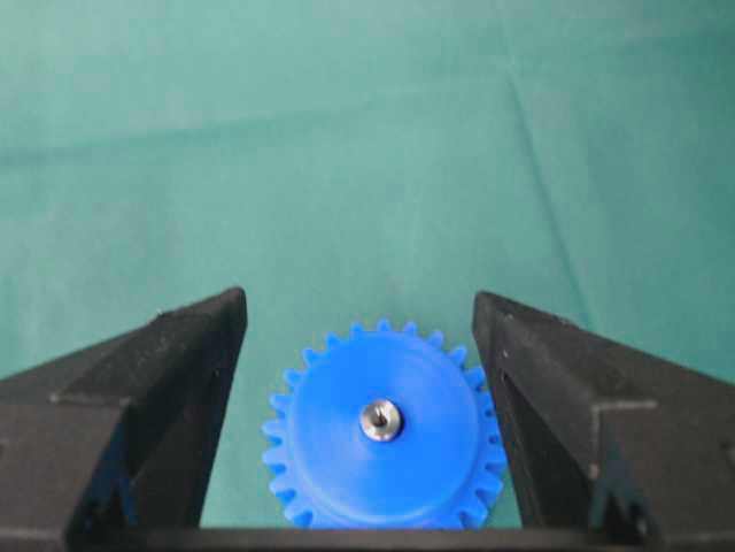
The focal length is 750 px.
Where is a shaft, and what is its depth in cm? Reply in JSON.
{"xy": [381, 420], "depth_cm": 22.3}
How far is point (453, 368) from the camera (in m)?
0.23
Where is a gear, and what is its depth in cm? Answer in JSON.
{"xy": [343, 454], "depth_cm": 22.2}
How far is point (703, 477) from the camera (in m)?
0.08
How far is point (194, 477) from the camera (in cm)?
12.7
